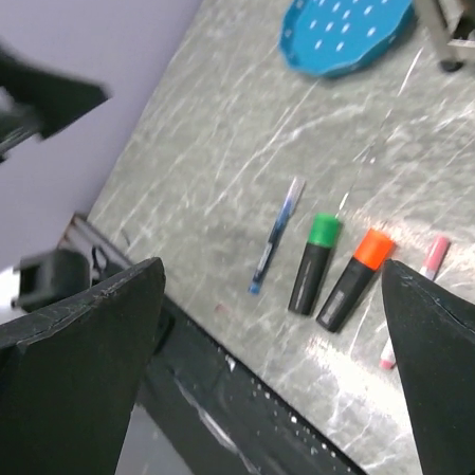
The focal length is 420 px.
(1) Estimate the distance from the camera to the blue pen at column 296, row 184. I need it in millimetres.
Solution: 487 mm
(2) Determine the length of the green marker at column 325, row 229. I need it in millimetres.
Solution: 104 mm
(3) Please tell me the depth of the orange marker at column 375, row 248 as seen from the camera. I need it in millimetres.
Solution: 384 mm
